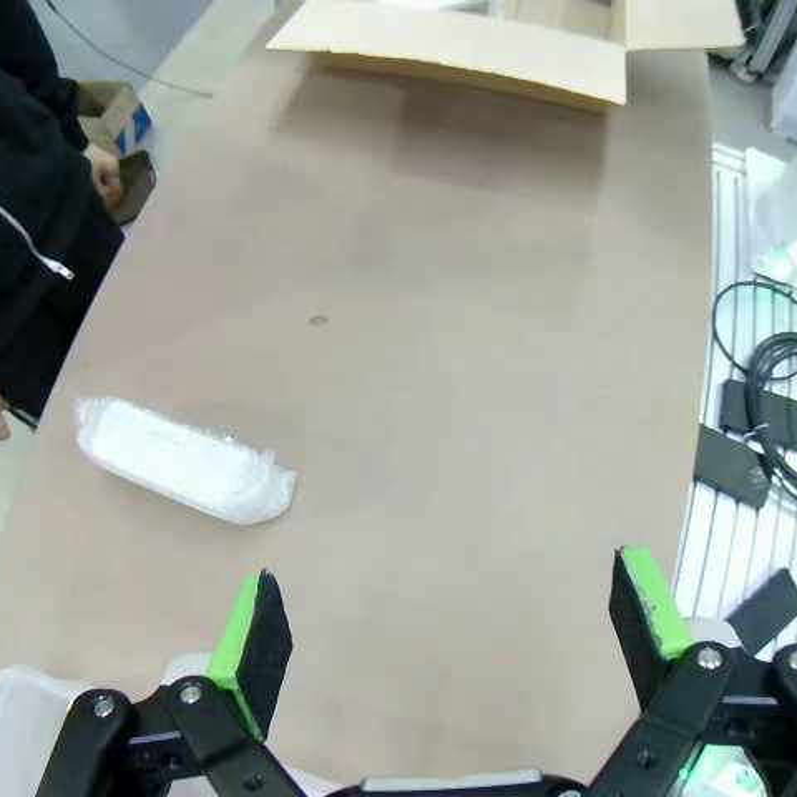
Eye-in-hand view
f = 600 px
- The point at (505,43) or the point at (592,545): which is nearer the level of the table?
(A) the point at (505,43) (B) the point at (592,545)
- (B) the point at (592,545)
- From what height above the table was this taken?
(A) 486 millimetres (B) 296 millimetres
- (A) 486 millimetres
